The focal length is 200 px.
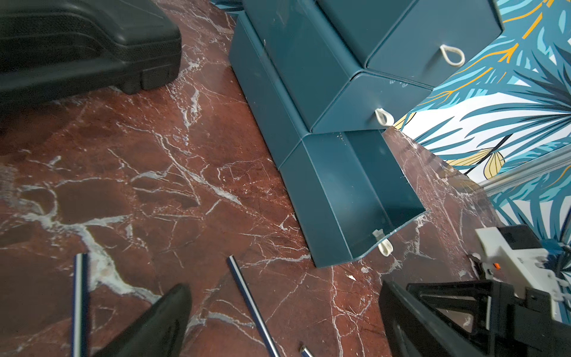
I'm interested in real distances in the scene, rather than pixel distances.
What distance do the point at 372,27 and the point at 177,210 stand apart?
0.216 metres

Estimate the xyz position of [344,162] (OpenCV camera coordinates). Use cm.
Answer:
(10.3, -2.4, 34.8)

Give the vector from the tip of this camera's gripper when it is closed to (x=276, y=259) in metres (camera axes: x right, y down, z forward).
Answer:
(-0.010, 0.031, 0.119)

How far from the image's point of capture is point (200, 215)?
7.75 inches

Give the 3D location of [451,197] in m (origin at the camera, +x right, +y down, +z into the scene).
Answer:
(0.430, 0.050, 0.518)

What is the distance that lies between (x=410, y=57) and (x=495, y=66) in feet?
1.579

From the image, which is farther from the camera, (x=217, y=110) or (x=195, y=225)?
(x=217, y=110)

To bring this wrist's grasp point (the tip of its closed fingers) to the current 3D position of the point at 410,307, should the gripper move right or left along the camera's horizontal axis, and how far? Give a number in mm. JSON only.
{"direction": "right", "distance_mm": 47}

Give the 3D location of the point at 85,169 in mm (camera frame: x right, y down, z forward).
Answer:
(-169, -6, 169)

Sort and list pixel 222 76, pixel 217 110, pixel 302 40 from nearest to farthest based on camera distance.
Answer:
pixel 302 40
pixel 217 110
pixel 222 76

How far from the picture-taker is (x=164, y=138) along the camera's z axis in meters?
0.216

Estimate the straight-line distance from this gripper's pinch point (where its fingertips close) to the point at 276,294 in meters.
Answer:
0.117

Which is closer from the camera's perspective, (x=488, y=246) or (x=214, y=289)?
(x=214, y=289)

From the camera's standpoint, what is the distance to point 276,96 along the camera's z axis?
239mm

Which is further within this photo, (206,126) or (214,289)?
(206,126)

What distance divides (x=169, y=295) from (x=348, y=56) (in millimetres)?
190

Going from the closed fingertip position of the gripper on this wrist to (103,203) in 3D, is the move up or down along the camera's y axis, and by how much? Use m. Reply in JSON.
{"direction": "up", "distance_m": 0.031}

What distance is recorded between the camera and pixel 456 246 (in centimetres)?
41.5

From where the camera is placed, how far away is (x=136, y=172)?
0.187 metres

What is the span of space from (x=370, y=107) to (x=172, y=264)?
242mm

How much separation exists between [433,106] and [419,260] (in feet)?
1.351

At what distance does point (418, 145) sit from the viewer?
1.929 ft

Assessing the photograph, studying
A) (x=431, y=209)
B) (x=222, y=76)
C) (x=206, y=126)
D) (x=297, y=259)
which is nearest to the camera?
(x=297, y=259)

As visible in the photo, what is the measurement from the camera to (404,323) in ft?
0.253

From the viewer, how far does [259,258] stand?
206 mm

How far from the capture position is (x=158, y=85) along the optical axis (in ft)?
0.764

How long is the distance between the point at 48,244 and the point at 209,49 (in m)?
0.305
